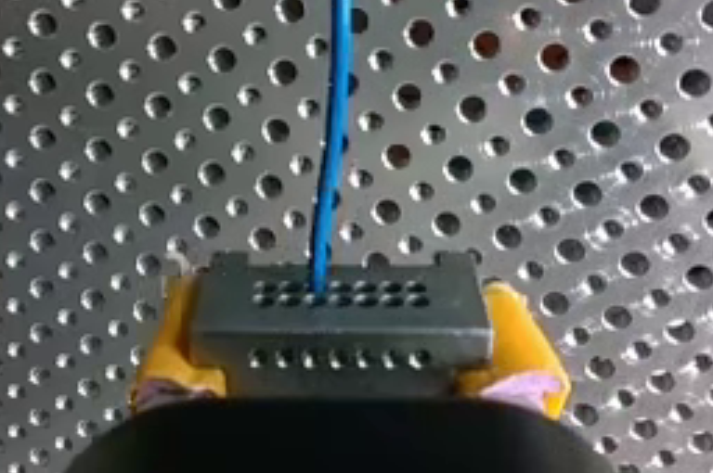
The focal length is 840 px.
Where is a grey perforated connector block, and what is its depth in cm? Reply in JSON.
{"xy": [380, 338], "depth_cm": 11.5}
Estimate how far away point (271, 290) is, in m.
0.125
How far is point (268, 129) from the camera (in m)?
0.275
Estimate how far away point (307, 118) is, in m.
0.269
